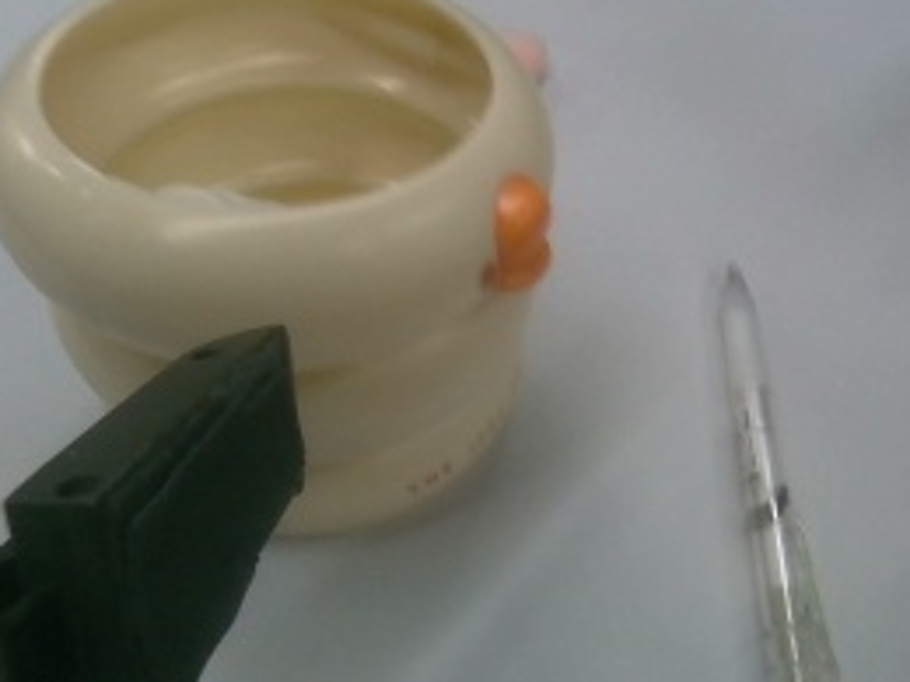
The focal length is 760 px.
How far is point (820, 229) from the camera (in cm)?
28.5
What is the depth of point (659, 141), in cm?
30.7
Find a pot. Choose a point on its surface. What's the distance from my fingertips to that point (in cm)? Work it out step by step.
Where the fingertips would meet: at (614, 362), depth: about 11.4 cm
Pot: at (281, 222), depth: about 11.5 cm
Forward = object depth - fingertip depth = 11.5 - 11.4 = 0.1 cm
Right of the fingertips: about -5.0 cm
Down from the fingertips: about -2.1 cm
Total distance = sqrt(forward^2 + right^2 + down^2) = sqrt(0.1^2 + (-5.0)^2 + (-2.1)^2) = 5.4 cm
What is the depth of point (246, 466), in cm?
7.8
